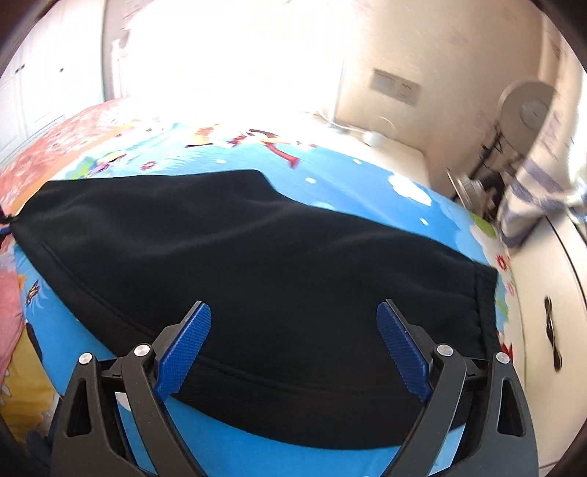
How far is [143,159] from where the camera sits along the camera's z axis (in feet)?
1.250

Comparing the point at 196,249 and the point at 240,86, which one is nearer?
the point at 196,249

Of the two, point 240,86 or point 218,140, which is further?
point 240,86

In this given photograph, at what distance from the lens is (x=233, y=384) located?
145 mm

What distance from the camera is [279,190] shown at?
13.23 inches

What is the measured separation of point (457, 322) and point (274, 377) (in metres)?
0.194

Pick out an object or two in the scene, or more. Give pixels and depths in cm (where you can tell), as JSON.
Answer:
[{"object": "ribbed waistband", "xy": [484, 305], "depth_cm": 18.1}, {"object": "cream cabinet", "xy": [550, 323]}, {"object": "cartoon-print quilt", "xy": [367, 176], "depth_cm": 40.5}, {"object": "fan", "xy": [525, 106]}, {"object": "black pants", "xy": [257, 239], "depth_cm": 23.4}, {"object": "striped towel", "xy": [539, 191]}]

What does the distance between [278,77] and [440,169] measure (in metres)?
0.717

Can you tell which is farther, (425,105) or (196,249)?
(425,105)

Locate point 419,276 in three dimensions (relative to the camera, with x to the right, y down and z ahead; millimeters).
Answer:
(138, 37, 222)

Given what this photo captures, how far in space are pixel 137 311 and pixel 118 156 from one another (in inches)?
19.44

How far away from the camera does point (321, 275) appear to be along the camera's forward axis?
0.214 m

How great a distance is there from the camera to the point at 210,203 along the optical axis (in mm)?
264

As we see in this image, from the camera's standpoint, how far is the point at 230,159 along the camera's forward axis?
1.280ft

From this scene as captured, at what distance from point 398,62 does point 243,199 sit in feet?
2.434

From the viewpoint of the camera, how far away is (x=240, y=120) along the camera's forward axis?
1.898 ft

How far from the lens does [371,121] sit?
2.342ft

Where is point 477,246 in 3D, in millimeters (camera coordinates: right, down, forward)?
(338, 7, 319)
